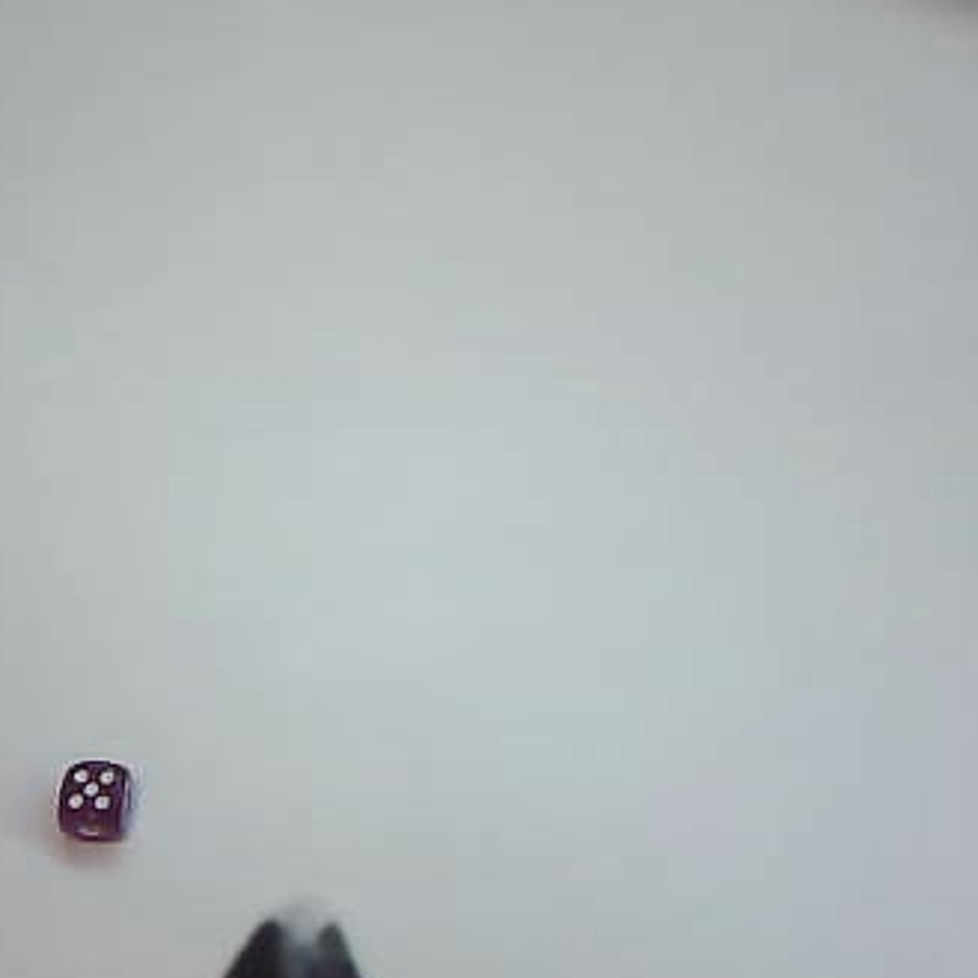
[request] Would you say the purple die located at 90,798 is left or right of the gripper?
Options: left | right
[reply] left
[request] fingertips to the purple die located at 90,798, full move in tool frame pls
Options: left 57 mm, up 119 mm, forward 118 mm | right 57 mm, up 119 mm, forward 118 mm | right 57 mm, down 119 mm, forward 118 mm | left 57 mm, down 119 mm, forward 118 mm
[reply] left 57 mm, down 119 mm, forward 118 mm
